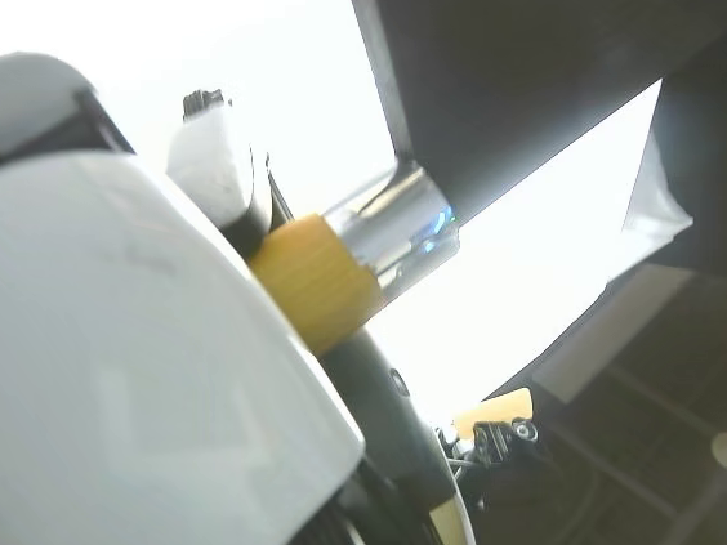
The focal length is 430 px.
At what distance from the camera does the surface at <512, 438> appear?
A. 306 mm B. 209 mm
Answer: A
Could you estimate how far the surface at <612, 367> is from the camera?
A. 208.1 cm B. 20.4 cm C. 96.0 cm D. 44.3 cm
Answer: A
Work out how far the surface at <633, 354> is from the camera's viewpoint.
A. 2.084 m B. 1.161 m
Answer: A
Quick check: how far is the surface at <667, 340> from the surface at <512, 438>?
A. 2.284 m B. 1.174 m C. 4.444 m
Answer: A
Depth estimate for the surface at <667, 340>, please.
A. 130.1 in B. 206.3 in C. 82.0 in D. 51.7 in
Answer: C
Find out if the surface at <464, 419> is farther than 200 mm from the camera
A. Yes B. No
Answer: A
